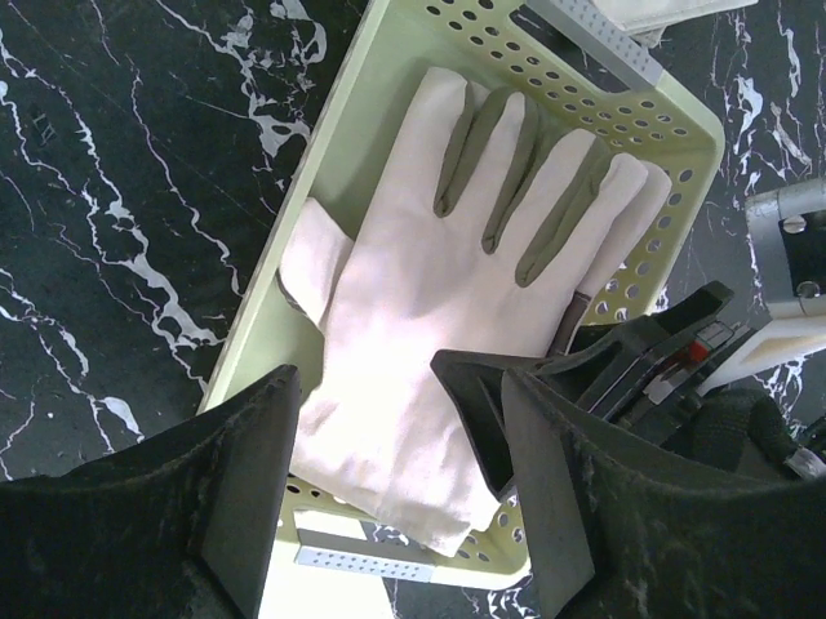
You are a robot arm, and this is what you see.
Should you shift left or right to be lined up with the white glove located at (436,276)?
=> right
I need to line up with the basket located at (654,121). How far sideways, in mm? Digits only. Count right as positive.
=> 144
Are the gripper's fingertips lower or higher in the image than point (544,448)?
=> higher
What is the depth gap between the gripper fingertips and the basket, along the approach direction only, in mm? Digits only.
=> 189
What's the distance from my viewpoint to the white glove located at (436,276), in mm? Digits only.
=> 289
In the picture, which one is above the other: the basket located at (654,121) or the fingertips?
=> the basket located at (654,121)
